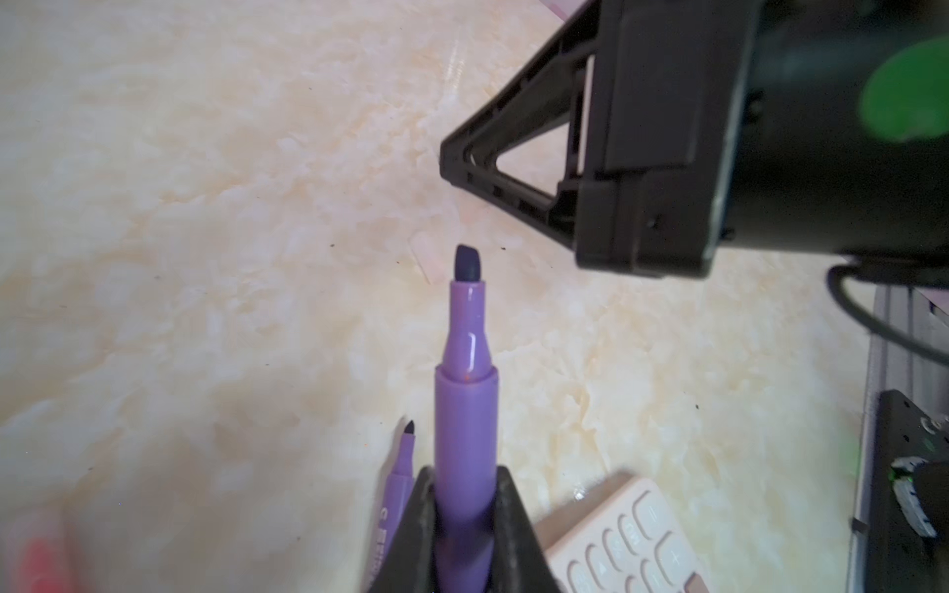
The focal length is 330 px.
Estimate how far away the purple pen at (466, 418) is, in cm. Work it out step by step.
True size ~ 1.3 cm
Edges: (435, 418), (497, 419)
Size in the image = sqrt((497 - 435)**2 + (419 - 418)**2) = 62 px
Distance from the camera = focal length * true size / size in the image = 330 * 1.3 / 62 = 6.9 cm
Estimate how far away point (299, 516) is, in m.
0.163
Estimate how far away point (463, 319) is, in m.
0.070
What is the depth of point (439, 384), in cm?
7.2
